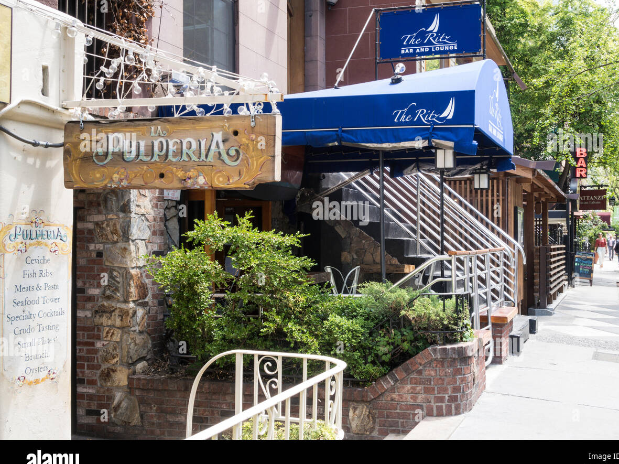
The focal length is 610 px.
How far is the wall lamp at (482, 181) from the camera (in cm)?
950.8
